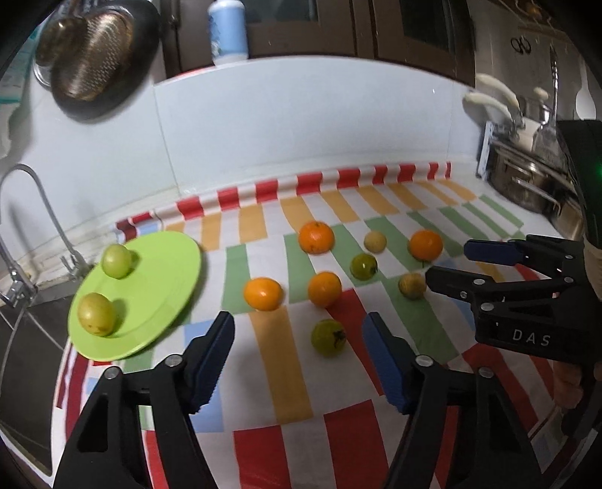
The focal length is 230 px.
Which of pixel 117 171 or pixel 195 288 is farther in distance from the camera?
pixel 117 171

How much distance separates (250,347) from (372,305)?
0.120m

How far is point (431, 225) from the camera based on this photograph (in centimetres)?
30.6

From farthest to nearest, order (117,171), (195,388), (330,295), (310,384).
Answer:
(117,171) → (330,295) → (310,384) → (195,388)

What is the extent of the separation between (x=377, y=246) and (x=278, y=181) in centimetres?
20.1

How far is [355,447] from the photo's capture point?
116 millimetres

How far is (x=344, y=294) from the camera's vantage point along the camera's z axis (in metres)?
0.225

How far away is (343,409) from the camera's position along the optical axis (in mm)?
140

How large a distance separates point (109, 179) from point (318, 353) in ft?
1.431

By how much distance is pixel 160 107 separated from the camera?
0.260m

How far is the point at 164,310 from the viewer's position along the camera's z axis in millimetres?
206

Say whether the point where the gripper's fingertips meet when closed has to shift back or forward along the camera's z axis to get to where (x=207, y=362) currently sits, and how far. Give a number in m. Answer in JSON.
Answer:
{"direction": "back", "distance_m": 0.054}

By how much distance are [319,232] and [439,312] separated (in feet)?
0.516

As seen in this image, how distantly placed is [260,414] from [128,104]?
0.446 m

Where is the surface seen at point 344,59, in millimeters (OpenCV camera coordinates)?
(78, -329, 278)

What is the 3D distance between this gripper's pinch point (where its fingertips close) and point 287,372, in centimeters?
7.0

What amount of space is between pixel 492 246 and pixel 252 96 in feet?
1.208

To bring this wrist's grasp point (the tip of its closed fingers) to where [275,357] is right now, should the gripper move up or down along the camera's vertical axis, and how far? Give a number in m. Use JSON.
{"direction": "down", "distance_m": 0.050}

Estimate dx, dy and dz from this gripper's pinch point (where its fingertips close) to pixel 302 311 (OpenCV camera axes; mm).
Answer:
(4, 18, 84)

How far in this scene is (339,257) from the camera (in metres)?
0.268

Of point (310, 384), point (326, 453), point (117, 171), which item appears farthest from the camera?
point (117, 171)

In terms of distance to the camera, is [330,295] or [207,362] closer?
[207,362]

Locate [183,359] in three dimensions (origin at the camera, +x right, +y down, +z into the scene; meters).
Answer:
(-0.043, 0.039, 0.073)

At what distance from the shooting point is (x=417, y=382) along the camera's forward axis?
65mm

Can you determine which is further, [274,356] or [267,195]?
[267,195]

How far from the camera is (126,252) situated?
26.0cm

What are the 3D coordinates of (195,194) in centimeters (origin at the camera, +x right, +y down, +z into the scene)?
(-17.5, -10.5, 35.7)
